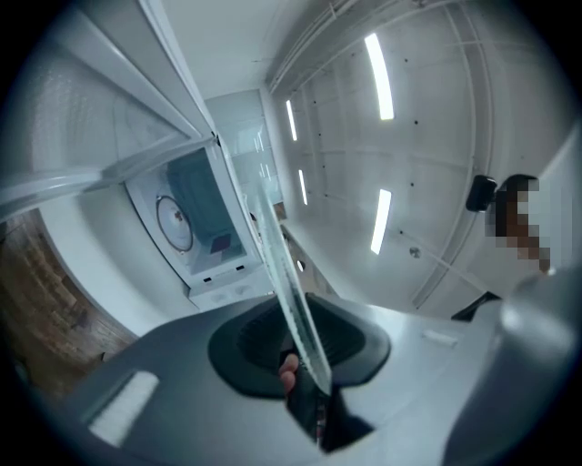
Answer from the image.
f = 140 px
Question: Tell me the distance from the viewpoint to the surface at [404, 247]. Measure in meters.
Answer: 2.24m

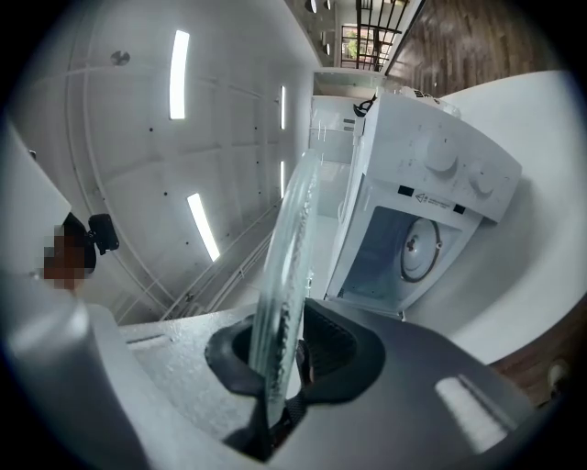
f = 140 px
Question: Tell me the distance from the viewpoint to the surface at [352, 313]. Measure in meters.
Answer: 0.08m

